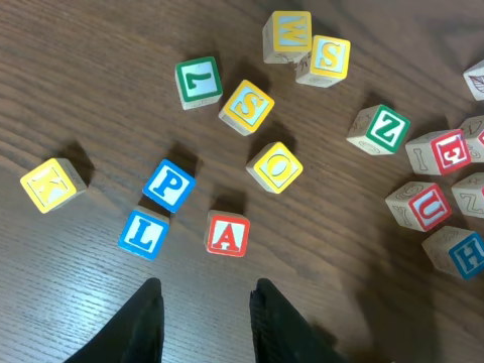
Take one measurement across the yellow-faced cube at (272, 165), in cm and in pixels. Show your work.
Physical size ~ 3.2 cm
Endpoints: (260, 153), (290, 183)
Size in the image = sqrt((290 - 260)**2 + (183 - 153)**2) = 42 px
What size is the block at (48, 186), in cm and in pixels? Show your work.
Physical size ~ 3.6 cm
Endpoints: (31, 198), (74, 169)
Size in the image = sqrt((74 - 31)**2 + (198 - 169)**2) = 52 px
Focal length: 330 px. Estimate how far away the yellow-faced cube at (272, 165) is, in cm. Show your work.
Distance from the camera = focal length * physical size / size in the image = 330 * 3.2 / 42 = 25.1 cm
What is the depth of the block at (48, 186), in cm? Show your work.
Distance from the camera = focal length * physical size / size in the image = 330 * 3.6 / 52 = 22.8 cm
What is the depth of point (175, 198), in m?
0.24
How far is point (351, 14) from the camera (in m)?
0.28
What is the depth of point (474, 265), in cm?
26.9
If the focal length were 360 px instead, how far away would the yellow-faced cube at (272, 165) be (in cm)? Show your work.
Distance from the camera = focal length * physical size / size in the image = 360 * 3.2 / 42 = 27.4 cm
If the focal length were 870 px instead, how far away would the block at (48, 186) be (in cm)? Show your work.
Distance from the camera = focal length * physical size / size in the image = 870 * 3.6 / 52 = 60.2 cm
